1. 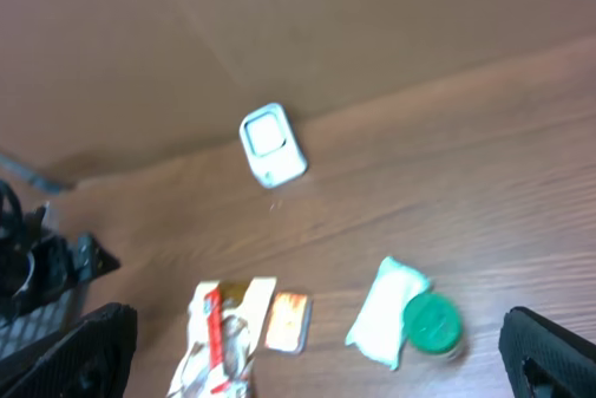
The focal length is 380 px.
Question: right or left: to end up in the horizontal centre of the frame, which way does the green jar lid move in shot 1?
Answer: Left.

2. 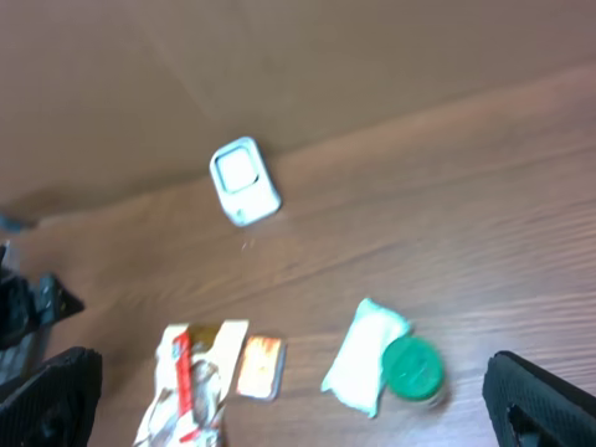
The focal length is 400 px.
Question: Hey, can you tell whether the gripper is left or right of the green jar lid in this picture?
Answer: Left.

